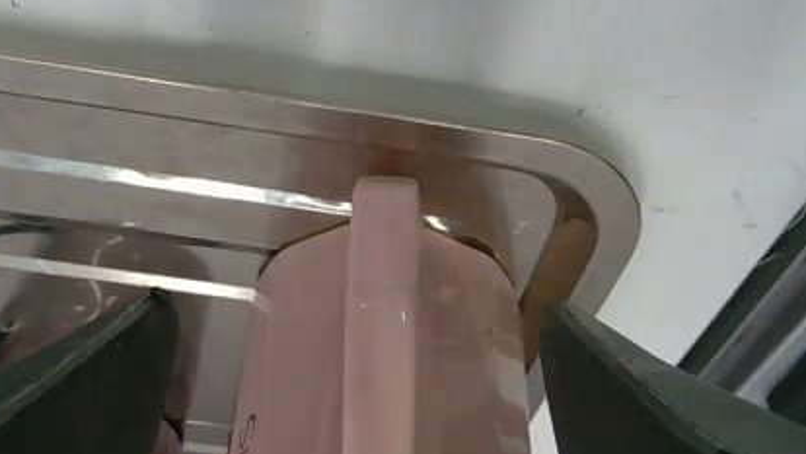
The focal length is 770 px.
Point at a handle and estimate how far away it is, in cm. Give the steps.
Position in the image: (380, 287)
Edge pixels: (345, 353), (415, 355)
Size in the image = √((415 − 345)² + (355 − 353)²) = 70 px
Physical size ≈ 1.5 cm
Depth = focal length × physical size ÷ size in the image = 770 × 1.5 ÷ 70 = 16.5 cm
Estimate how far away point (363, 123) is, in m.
0.184
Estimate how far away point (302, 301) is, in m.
0.198
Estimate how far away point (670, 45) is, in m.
0.171
